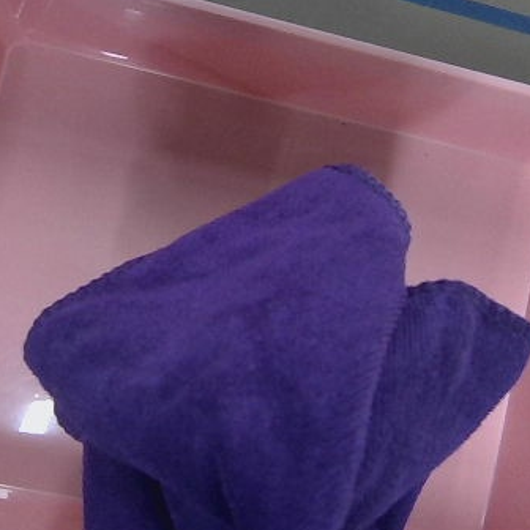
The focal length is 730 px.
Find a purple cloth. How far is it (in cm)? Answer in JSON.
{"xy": [264, 396], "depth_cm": 16.3}
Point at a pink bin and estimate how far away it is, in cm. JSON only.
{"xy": [89, 114], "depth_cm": 37.3}
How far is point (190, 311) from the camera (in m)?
0.189
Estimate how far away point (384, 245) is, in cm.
18.8
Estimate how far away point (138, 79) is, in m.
0.377
